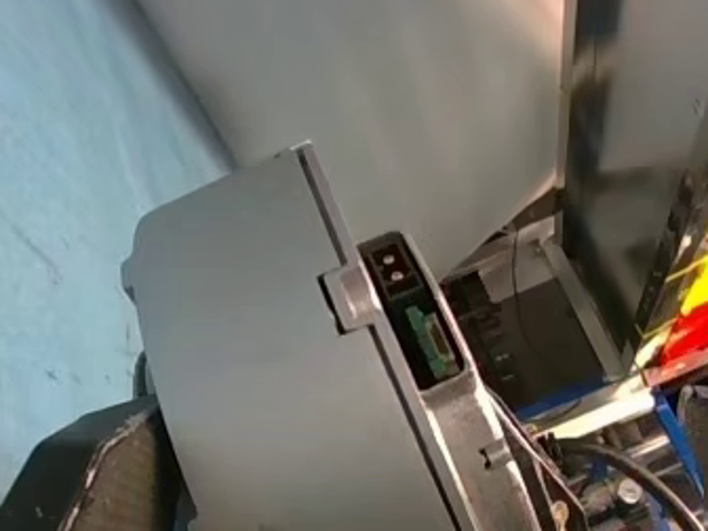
Estimate the true distance between the spot at pixel (13, 79) and the spot at pixel (140, 150).
A: 4cm
B: 15cm
C: 6cm
D: 9cm
Answer: B
If you measured straight from the spot at pixel (49, 133) to the spot at pixel (144, 319) with a ruler, what would you get?
A: 27cm
B: 6cm
C: 10cm
D: 16cm
Answer: A
Tell me the distance from the viewpoint to the spot at pixel (140, 150).
A: 217cm
B: 461cm
C: 48cm
D: 102cm
Answer: C
camera to the spot at pixel (152, 348) distance pls
A: 5cm
B: 10cm
Answer: B
Judging by depth only, is the spot at pixel (144, 319) nearer to the viewer than the spot at pixel (13, 79)?
A: Yes
B: No
Answer: A
Report the depth difference of the spot at pixel (138, 91) with respect to the spot at pixel (49, 133).
A: 10cm
B: 20cm
C: 3cm
D: 6cm
Answer: B
Estimate how far from the lens the spot at pixel (504, 449) is.
A: 3cm
B: 10cm
C: 20cm
D: 5cm
Answer: B
Kindly provide the distance between the spot at pixel (504, 449) and the spot at pixel (152, 348).
A: 2cm
B: 9cm
C: 1cm
D: 4cm
Answer: D
